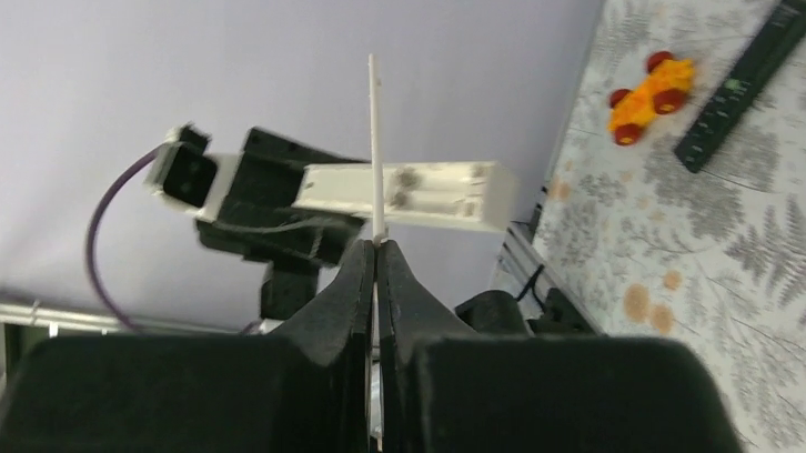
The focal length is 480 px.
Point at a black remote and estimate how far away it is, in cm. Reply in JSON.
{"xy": [748, 81], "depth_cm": 38.3}
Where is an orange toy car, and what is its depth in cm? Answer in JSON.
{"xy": [651, 98], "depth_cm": 48.0}
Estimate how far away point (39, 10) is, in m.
0.70
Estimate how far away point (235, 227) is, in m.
0.34
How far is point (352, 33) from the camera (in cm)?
73.7
